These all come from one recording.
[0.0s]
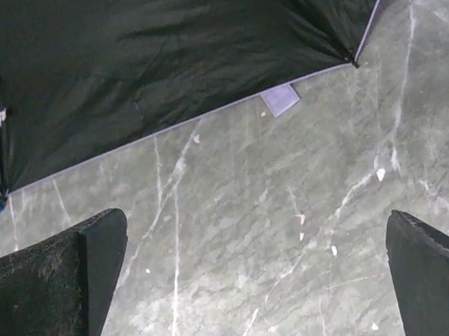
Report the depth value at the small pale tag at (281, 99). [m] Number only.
0.441

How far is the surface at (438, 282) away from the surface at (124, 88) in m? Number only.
0.453

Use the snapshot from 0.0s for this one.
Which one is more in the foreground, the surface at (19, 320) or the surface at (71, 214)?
surface at (19, 320)

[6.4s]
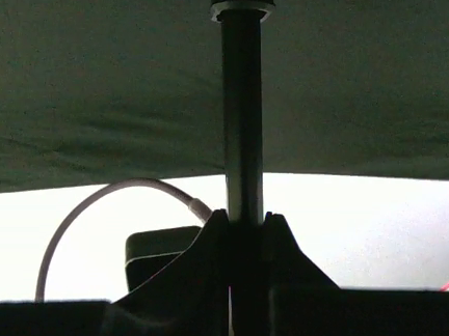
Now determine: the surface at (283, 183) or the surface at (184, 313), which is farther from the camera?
surface at (283, 183)

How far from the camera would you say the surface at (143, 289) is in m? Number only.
0.083

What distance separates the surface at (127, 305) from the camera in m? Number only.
0.076

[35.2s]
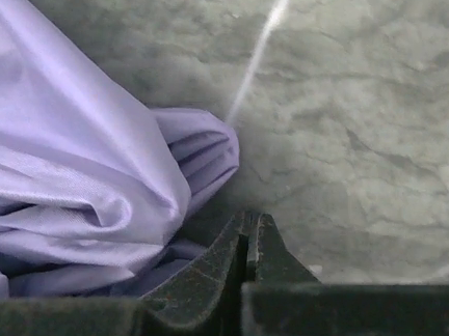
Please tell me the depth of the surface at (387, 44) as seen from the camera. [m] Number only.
0.115

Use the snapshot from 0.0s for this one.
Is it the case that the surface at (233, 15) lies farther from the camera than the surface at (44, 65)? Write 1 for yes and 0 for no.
0

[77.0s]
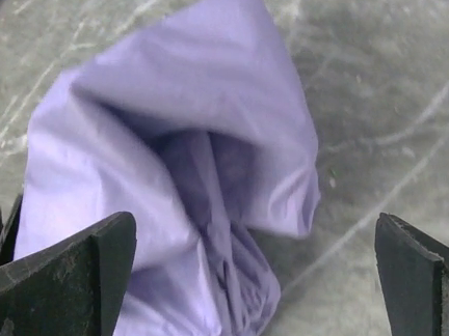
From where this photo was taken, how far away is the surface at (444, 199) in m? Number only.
0.275

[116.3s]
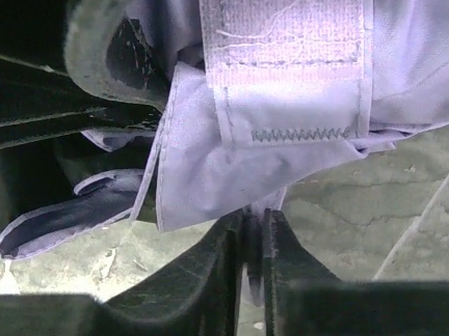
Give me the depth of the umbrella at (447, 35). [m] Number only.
0.077

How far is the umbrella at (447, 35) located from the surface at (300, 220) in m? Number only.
0.086

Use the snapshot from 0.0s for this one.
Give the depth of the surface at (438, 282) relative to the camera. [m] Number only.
0.098

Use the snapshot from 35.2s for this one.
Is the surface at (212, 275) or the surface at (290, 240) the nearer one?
surface at (212, 275)

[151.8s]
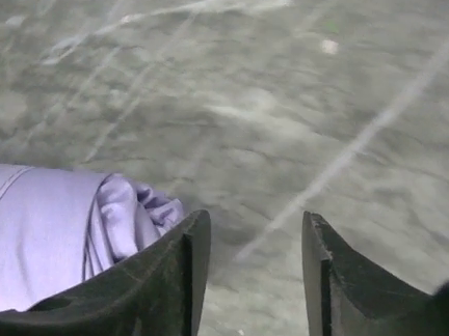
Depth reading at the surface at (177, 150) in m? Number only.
0.186

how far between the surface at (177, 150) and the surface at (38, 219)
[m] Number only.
0.056

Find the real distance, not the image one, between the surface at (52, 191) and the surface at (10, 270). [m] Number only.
0.029

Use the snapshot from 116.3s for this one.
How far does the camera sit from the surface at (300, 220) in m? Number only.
0.151

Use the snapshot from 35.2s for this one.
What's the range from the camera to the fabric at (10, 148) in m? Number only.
0.145

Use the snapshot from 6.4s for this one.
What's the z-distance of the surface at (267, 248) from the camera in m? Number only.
0.107

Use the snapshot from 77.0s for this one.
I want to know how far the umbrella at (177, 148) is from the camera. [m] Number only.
0.241

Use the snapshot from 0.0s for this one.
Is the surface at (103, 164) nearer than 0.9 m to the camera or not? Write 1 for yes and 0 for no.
1

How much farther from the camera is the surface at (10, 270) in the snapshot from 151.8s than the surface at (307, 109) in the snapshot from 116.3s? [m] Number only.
0.069

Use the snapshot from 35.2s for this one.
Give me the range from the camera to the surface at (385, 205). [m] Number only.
0.132

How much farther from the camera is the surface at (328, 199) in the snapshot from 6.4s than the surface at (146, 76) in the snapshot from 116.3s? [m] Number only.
0.678

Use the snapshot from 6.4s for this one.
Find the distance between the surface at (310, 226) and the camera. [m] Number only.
0.769

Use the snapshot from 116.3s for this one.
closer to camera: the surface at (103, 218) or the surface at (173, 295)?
surface at (173, 295)

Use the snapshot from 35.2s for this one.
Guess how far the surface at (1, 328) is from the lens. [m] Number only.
0.034

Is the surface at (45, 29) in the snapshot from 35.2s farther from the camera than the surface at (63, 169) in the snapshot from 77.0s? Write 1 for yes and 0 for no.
0

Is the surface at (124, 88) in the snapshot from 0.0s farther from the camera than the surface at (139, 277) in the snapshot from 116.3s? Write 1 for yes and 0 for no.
1

